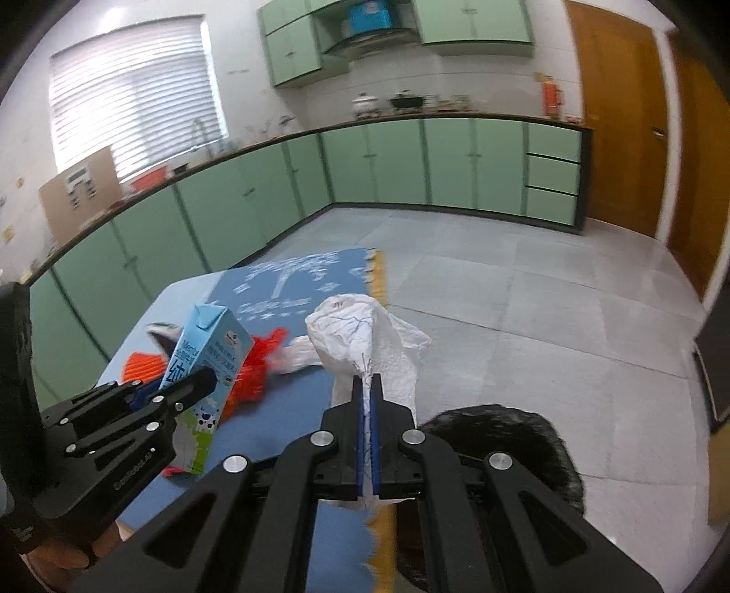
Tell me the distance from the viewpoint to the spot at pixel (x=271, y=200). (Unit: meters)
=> That's 1.863 m.
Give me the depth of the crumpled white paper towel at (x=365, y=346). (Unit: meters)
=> 0.118 m, roughly.
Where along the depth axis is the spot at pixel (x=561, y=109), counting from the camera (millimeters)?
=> Approximately 1285 mm.
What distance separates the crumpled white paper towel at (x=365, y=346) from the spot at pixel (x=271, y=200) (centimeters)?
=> Looks like 205.1 cm.
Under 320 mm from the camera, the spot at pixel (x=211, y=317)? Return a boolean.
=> True
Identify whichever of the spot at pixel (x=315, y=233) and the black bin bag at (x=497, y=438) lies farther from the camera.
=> That's the spot at pixel (x=315, y=233).
